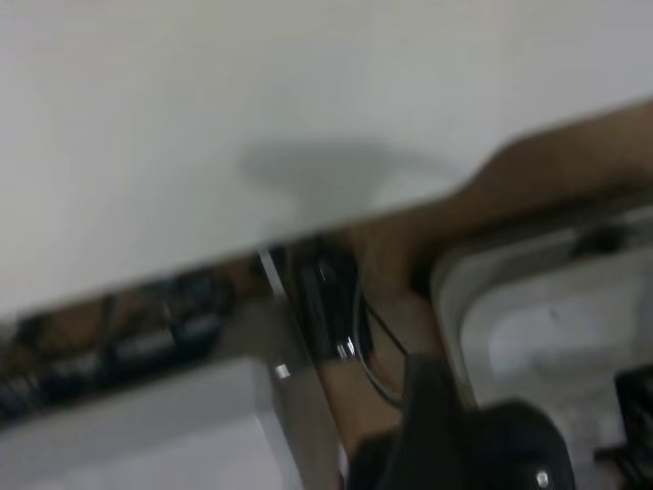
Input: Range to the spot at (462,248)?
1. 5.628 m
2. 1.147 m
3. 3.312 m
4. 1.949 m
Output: 2. 1.147 m
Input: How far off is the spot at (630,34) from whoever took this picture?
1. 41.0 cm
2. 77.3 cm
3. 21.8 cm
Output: 1. 41.0 cm
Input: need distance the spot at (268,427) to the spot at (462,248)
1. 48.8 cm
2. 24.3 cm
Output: 1. 48.8 cm
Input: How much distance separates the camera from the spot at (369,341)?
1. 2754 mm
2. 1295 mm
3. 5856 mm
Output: 2. 1295 mm
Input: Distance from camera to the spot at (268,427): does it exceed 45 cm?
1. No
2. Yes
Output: 2. Yes
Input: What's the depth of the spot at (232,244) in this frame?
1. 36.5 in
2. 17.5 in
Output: 2. 17.5 in
